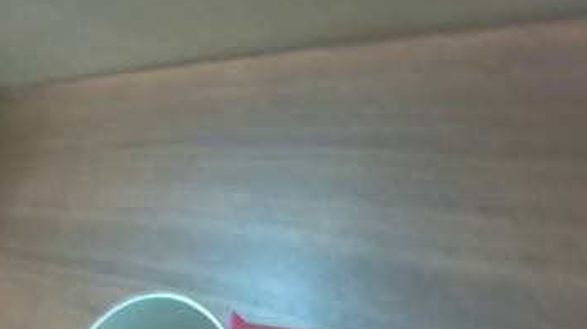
Can you tell how much farther the camera is from the spot at pixel (x=77, y=162) than from the spot at pixel (x=365, y=25)? A rough figure will do. Say it as you would aloud.

One hundred sixty-seven millimetres.

Looking at this photo, what's the depth of the spot at pixel (x=77, y=258)? A rough figure will do. Say it as you would aloud.

Five hundred forty-five millimetres.

Which sits closer to the camera, the spot at pixel (x=331, y=152) or the spot at pixel (x=211, y=164), in this frame?

The spot at pixel (x=331, y=152).

What is the distance between the camera and the spot at pixel (x=430, y=7)? A rough figure will do. Say it as you would aloud.

Four hundred fifteen millimetres.

Give me the depth of the spot at pixel (x=146, y=12). A rough figure will do. Say it as you would aloud.

Five hundred twenty-two millimetres.

Between the spot at pixel (x=77, y=162) and the spot at pixel (x=146, y=12), what's the distance? A rough figure will do. Say it as you would aloud.

Two hundred nine millimetres.

